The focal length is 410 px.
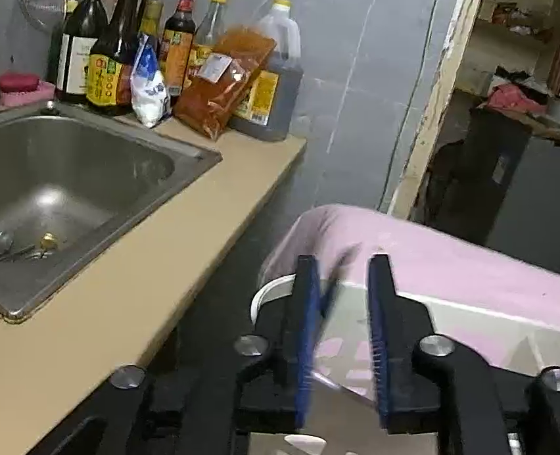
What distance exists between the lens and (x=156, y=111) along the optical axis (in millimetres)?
638

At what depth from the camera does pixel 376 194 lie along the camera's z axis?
81.8cm

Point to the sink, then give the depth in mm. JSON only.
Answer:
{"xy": [27, 181], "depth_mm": 576}

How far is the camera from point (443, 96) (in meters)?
0.71

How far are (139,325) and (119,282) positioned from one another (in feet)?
0.16

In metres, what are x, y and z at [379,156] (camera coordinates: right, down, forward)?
(0.199, -0.140, 0.782)

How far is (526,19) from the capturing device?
158.7 cm

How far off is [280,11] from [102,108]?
35.6 cm

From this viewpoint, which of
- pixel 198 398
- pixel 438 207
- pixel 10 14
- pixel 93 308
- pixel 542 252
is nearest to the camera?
pixel 198 398

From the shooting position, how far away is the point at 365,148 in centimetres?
77.9

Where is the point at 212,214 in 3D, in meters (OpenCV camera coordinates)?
(-0.074, -0.013, 0.440)

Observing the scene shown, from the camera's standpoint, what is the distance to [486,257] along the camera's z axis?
1.534 feet

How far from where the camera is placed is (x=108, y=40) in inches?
22.86

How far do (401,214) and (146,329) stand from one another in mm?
669

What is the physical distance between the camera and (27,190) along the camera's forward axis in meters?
0.58

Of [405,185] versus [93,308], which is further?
[405,185]

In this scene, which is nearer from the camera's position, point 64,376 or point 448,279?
point 64,376

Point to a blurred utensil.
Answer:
[336,279]

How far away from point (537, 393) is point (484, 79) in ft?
6.83
